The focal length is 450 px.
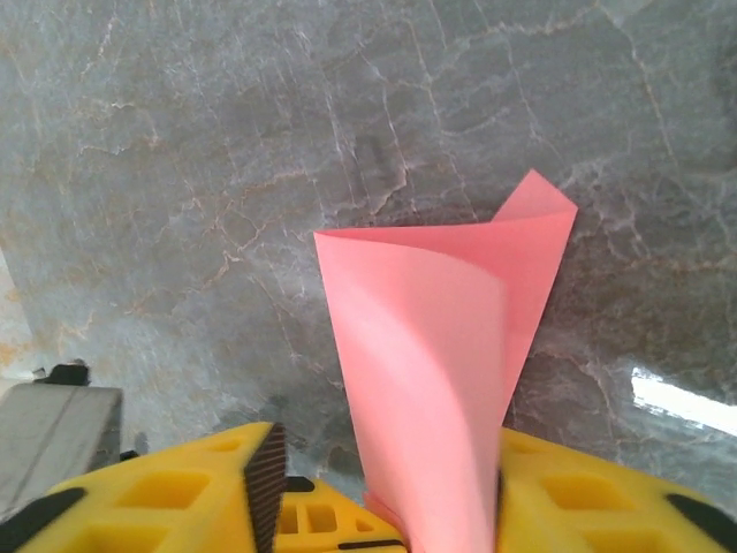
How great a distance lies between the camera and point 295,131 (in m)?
0.149

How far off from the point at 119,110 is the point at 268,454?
21.0 centimetres

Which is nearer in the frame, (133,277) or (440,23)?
(440,23)

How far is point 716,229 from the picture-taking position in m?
0.086

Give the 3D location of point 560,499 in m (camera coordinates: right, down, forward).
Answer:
(0.030, 0.036, 0.072)

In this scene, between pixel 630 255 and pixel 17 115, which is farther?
pixel 17 115

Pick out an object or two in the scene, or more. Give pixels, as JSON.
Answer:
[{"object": "sheet", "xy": [432, 380]}]

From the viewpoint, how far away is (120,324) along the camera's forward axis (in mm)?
318

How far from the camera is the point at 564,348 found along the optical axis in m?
0.113

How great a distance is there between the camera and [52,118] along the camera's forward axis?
28.0 centimetres

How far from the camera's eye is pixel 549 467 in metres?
0.071

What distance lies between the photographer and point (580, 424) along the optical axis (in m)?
0.116

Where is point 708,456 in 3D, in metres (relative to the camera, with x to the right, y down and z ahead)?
(0.075, 0.041, 0.099)

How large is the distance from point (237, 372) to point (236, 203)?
3.59 inches

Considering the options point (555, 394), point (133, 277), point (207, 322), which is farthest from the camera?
point (133, 277)

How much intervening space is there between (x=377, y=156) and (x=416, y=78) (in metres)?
0.024

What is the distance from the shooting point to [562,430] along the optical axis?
0.395 ft

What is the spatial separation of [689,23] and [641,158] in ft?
0.078
